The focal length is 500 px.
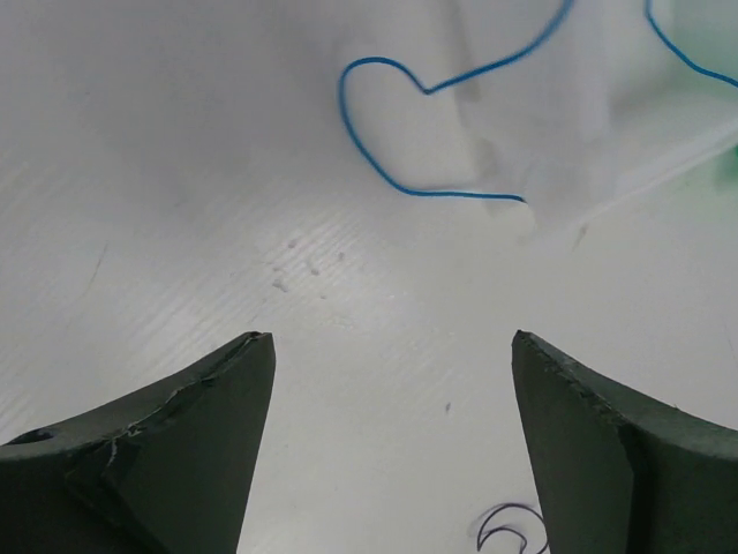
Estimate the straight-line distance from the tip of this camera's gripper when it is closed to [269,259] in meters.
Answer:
0.085

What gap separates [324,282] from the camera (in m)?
0.226

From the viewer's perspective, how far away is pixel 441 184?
0.225 meters

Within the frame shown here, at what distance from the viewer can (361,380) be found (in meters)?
0.255

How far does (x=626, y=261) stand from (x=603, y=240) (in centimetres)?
2.7

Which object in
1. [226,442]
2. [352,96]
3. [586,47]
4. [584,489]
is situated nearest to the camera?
[584,489]

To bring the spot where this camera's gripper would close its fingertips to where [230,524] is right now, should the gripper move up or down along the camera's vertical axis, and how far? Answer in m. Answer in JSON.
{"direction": "down", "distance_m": 0.035}

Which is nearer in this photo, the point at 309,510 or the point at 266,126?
the point at 266,126

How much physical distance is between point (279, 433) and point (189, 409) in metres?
0.170

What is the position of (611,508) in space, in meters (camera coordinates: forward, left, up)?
(0.078, -0.039, -0.038)

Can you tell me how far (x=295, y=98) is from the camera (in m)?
0.193

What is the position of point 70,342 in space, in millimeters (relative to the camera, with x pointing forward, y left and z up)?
(203, 120, -26)

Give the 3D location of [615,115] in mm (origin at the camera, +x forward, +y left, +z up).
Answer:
(235, -118, 77)

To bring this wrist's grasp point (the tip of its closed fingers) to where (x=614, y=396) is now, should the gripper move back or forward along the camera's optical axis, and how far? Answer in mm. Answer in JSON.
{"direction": "back", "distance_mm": 58}

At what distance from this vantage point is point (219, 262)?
0.682 ft

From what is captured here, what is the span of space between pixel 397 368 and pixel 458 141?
118 millimetres

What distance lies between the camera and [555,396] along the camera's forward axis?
10.7 centimetres

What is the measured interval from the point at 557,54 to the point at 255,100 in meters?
0.133

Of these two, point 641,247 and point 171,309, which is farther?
point 641,247

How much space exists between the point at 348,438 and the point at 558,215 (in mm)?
162

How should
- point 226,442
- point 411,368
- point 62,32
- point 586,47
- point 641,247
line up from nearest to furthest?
1. point 226,442
2. point 62,32
3. point 586,47
4. point 411,368
5. point 641,247

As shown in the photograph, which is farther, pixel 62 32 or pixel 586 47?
pixel 586 47

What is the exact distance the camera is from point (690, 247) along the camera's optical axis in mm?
303

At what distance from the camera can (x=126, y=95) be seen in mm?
176

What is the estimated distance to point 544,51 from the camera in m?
0.215

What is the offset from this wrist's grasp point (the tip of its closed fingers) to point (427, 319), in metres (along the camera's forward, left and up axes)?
(0.105, -0.025, 0.000)

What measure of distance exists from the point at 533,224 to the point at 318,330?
0.121m
